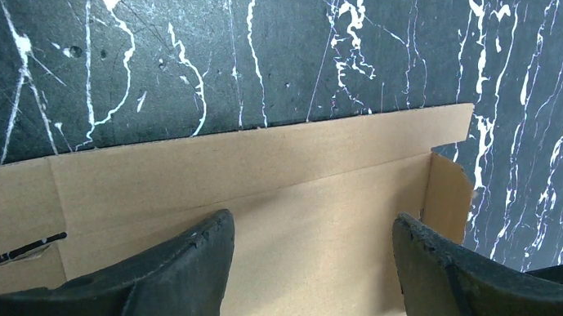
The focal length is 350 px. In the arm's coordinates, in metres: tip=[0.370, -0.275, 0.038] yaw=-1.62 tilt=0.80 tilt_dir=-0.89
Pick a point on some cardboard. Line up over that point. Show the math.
Cardboard: at (314, 182)
Going straight down, the gripper lands at: (282, 199)
Gap right in the picture ≈ 0.018 m
Gap up in the picture ≈ 0.004 m
Picture right, in the arm's axes = (cos(yaw), sin(yaw)) = (cos(-1.62), sin(-1.62)) = (-0.049, -0.999)
Picture up, in the arm's axes = (-sin(yaw), cos(yaw)) = (0.999, -0.049)
Move = gap right × picture right + gap up × picture up = 0.018 × (-0.049, -0.999) + 0.004 × (0.999, -0.049) = (0.003, -0.018) m
Target = tip + move = (0.370, -0.275) + (0.003, -0.018) = (0.373, -0.293) m
Length of the move = √(0.003² + (-0.018)²) = 0.018 m
Lined up before the move (within 0.02 m)? 0.018 < 0.02, so yes
